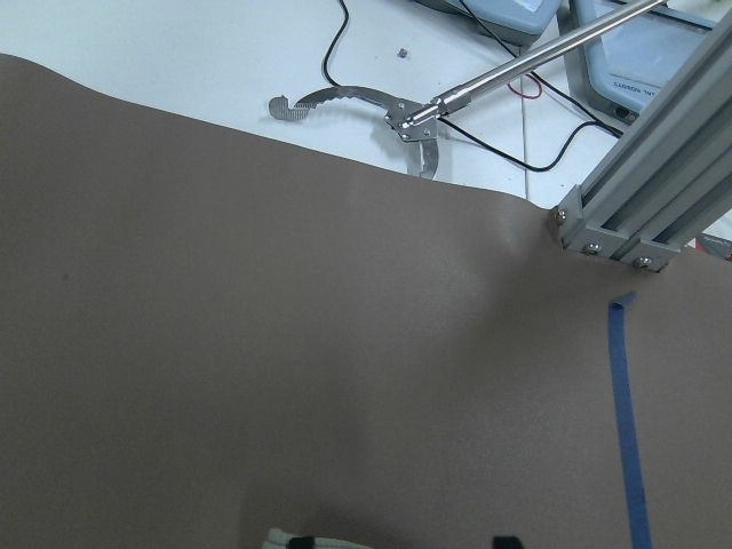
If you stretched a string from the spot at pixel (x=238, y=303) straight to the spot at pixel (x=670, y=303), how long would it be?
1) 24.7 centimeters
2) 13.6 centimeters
1
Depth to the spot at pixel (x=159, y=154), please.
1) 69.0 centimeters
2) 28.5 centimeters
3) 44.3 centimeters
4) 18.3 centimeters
2
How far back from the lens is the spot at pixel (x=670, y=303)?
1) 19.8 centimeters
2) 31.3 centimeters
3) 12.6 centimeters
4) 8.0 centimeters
2
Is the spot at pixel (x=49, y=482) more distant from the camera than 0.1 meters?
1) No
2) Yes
2
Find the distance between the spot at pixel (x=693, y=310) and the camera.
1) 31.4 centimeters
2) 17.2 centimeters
1
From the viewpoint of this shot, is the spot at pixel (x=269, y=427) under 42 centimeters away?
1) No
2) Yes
2
